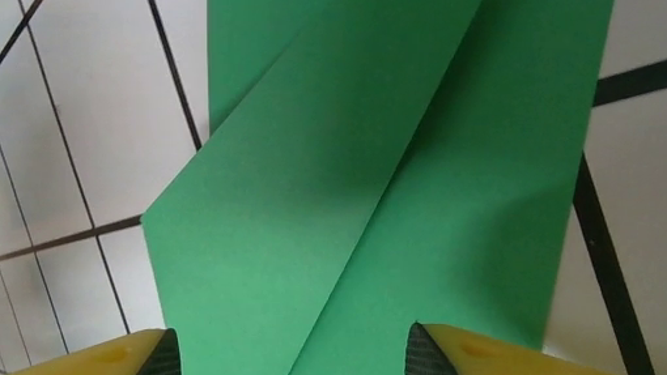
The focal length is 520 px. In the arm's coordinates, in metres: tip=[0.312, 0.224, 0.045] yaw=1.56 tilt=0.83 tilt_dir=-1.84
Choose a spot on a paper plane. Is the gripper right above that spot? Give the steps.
Paper plane: at (386, 184)
Going straight down, the gripper lands at: (394, 291)
Gap right in the picture ≈ 0.001 m
Gap up in the picture ≈ 0.026 m
Picture right, in the arm's axes = (cos(yaw), sin(yaw)) = (cos(1.56), sin(1.56)) = (0.011, 1.000)
Picture up, in the arm's axes = (-sin(yaw), cos(yaw)) = (-1.000, 0.011)
Move = gap right × picture right + gap up × picture up = 0.001 × (0.011, 1.000) + 0.026 × (-1.000, 0.011) = (-0.026, 0.001) m
Goal = tip + move = (0.312, 0.224) + (-0.026, 0.001) = (0.286, 0.225) m
Distance to move = √((-0.026)² + 0.001²) = 0.026 m
Lined up (within 0.02 m)? 0.026 ≥ 0.02, so no
